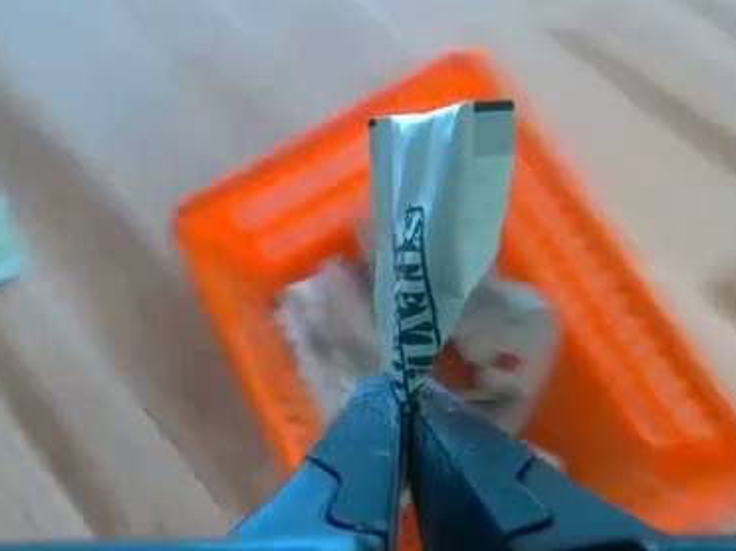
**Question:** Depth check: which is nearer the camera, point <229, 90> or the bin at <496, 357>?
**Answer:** bin at <496, 357>

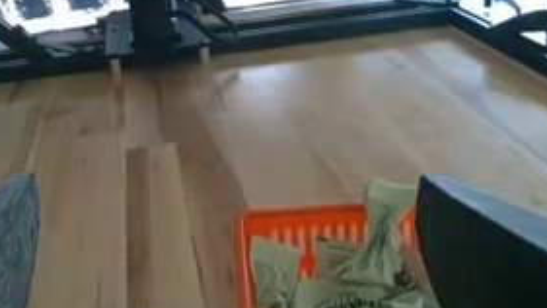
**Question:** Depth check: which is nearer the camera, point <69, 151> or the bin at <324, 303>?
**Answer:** bin at <324, 303>

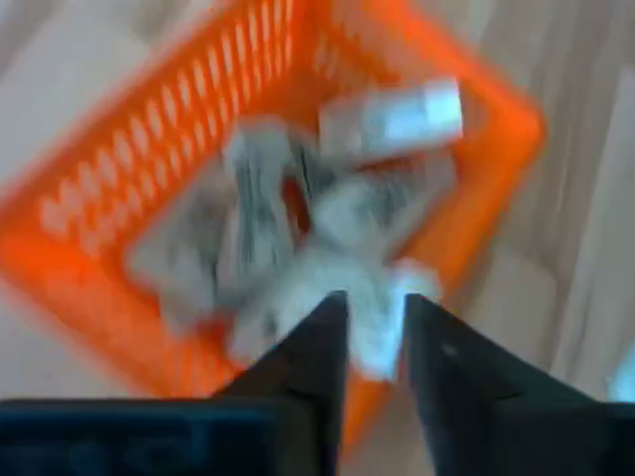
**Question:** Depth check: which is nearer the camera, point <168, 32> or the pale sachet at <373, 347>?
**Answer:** pale sachet at <373, 347>

